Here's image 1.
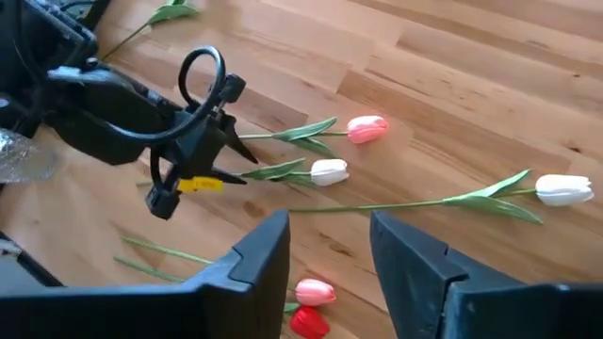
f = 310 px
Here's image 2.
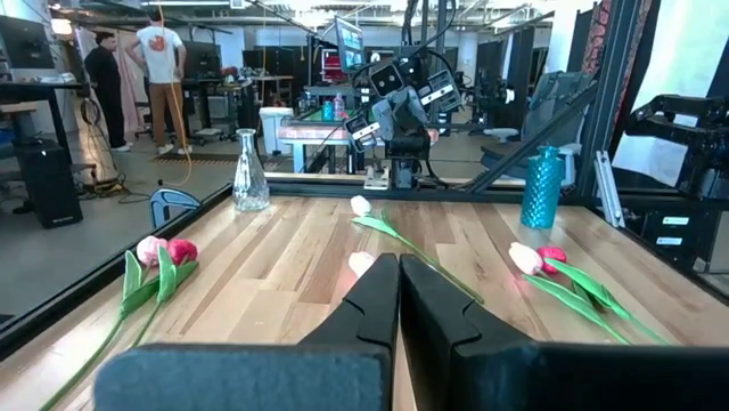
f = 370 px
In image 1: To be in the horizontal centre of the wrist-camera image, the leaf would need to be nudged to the left.
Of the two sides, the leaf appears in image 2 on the left.
